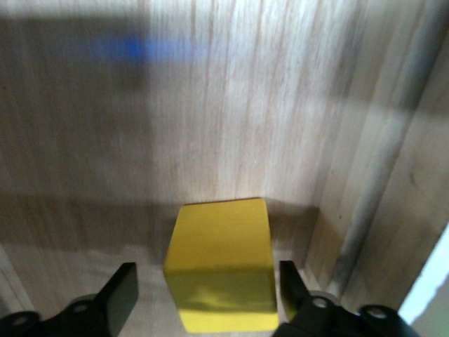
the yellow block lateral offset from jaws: 0.8 centimetres right
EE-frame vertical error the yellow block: 2.1 centimetres up
